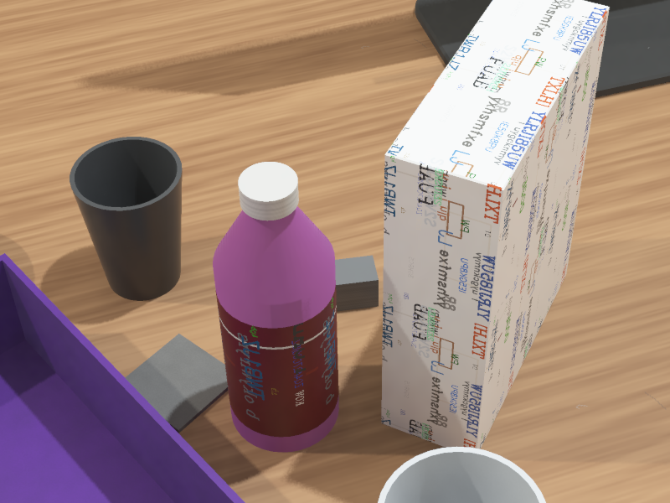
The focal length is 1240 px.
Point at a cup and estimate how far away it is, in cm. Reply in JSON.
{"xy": [138, 230], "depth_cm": 76.4}
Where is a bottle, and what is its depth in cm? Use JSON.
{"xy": [277, 315], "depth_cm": 64.6}
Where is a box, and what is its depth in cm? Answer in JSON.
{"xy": [484, 214], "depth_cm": 59.1}
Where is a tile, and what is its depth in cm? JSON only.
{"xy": [180, 381], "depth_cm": 76.5}
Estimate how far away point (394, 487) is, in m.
0.592
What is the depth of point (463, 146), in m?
0.597
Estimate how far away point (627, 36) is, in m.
1.000
